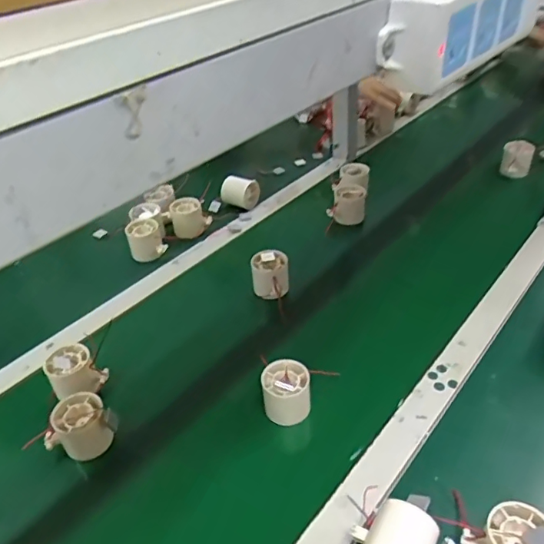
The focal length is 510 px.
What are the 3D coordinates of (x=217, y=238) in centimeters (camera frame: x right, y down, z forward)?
(-9.6, -5.8, 89.0)

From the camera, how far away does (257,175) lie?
1102 mm

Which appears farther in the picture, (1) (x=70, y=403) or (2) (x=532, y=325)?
(2) (x=532, y=325)

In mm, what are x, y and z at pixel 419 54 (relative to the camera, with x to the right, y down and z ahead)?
(82, -121, 283)

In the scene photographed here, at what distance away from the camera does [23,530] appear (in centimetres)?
54.4

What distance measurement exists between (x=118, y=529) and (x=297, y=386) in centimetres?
26.4

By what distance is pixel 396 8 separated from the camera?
0.900 feet

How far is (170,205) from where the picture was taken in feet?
2.947

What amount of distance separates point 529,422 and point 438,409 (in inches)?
3.91

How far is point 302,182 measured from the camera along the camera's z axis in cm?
111.6

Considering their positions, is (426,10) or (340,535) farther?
(340,535)

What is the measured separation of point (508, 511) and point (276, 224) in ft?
2.296

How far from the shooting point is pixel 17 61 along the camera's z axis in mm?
144

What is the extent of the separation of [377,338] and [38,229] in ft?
4.028

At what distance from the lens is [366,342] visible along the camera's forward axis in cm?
133.1

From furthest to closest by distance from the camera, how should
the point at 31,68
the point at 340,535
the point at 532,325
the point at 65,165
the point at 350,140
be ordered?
1. the point at 350,140
2. the point at 532,325
3. the point at 340,535
4. the point at 65,165
5. the point at 31,68

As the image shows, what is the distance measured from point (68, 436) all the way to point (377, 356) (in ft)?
3.142

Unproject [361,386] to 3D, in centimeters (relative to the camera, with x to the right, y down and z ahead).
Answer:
(24.5, 31.4, 139.3)

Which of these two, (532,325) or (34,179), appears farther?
(532,325)

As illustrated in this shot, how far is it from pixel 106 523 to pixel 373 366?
36.12 inches

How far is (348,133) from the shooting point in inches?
40.46

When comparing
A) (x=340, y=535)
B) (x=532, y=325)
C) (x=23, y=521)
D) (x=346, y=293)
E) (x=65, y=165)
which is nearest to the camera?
(x=65, y=165)

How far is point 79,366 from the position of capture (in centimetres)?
61.7
